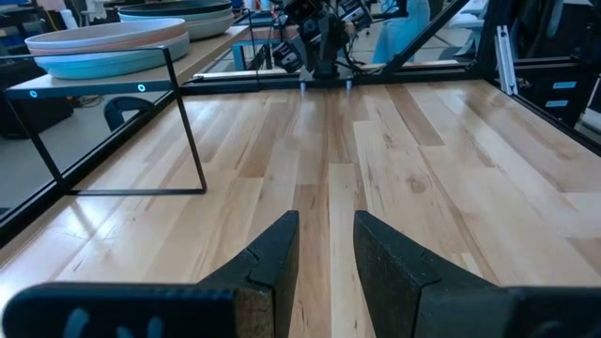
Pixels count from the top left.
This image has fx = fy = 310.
Distance of the point at <266, 275> from the lens? Roughly is fine.
0.06 m from the camera.

Give me the range from the camera to the point at <123, 99>. Roughly is fine.
About 0.61 m from the camera.

Which has the larger depth value, the point at <162, 69> or the point at <456, 239>?
The point at <162, 69> is further.

The point at <483, 72> — depth? Roughly is fine.
Around 0.70 m.

